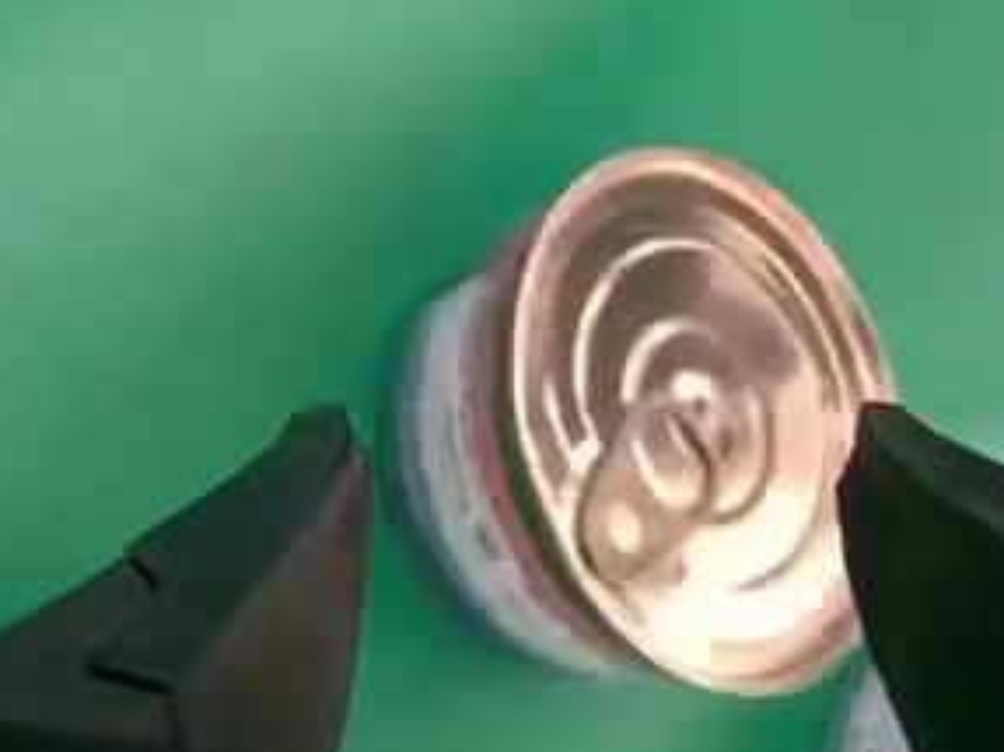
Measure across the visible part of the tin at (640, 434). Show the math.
Real span ≈ 8.4 cm
Edges: (603, 673), (685, 151)
Apparent span = √((685 − 603)² + (673 − 151)²) = 528 px
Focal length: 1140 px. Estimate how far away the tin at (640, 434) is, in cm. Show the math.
Distance = focal length × real span / apparent span = 1140 × 8.4 / 528 = 18.1 cm
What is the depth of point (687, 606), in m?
0.165
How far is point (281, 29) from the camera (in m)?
0.203
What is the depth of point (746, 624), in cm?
16.9
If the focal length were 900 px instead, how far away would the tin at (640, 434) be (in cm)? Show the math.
Distance = focal length × real span / apparent span = 900 × 8.4 / 528 = 14.3 cm
